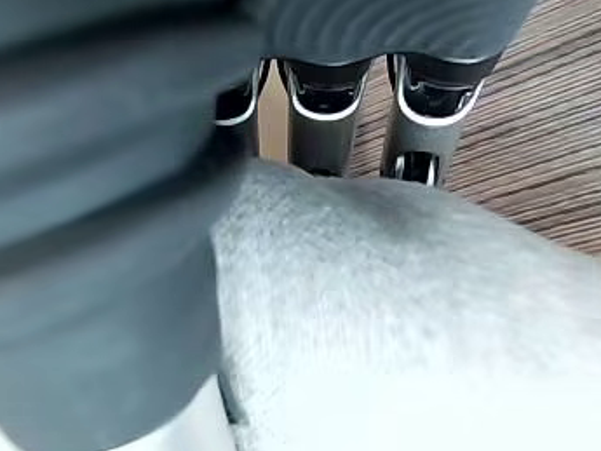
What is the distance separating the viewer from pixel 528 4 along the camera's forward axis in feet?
0.269

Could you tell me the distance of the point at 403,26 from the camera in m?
0.079

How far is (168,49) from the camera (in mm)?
52

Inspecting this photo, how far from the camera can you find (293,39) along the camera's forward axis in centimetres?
7.8

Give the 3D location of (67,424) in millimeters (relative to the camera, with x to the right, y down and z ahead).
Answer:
(-28, 24, 61)

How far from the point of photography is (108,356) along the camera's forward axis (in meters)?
0.060

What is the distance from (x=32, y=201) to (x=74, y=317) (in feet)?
0.045

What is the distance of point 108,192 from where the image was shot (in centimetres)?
5.4

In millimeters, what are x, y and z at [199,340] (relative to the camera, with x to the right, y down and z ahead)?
(-14, 16, 69)

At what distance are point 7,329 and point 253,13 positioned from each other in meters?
0.043

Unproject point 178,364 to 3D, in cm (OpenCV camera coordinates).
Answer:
(-1.6, 1.8, 6.7)

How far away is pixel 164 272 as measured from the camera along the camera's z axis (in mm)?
60

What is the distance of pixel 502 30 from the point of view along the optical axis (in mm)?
86

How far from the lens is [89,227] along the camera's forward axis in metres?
0.054

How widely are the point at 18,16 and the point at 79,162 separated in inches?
0.53

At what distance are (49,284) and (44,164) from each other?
0.040 ft

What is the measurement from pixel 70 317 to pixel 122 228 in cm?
1.1
